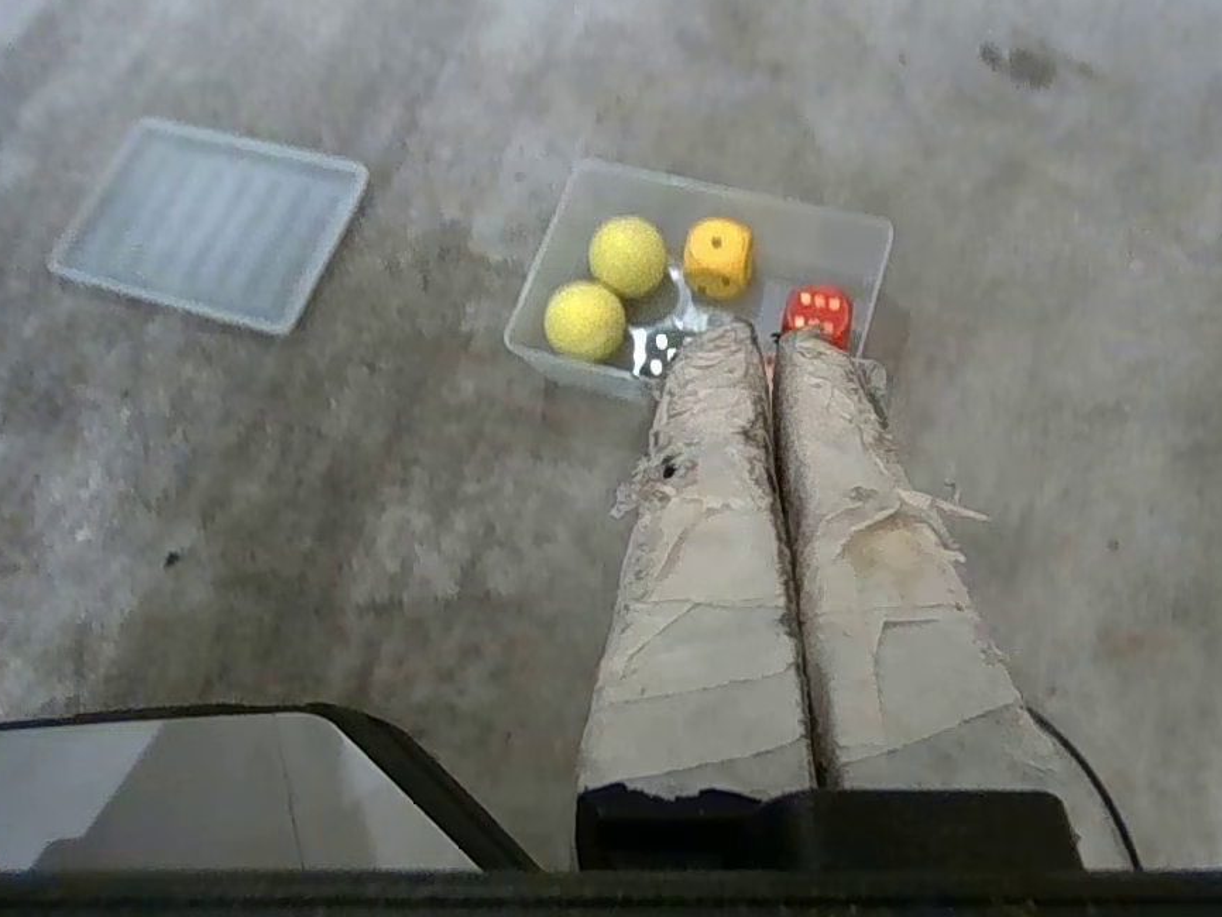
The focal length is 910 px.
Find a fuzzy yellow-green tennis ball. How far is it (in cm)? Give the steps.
Location: (624, 244)
Opposite edges: (595, 232), (662, 277)
Size in pixels = √((662 - 595)² + (277 - 232)²) = 81 px
Physical size ≈ 6.6 cm
Depth = focal length × physical size / size in pixels = 910 × 6.6 / 81 = 74.1 cm
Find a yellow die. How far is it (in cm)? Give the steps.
Location: (718, 244)
Opposite edges: (711, 298), (725, 219)
Size in pixels = √((725 - 711)² + (298 - 219)²) = 80 px
Physical size ≈ 6.5 cm
Depth = focal length × physical size / size in pixels = 910 × 6.5 / 80 = 73.9 cm
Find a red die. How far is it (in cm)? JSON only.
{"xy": [819, 308], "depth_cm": 69.9}
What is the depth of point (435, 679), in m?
0.680
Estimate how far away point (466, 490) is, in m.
0.731
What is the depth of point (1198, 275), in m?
0.736
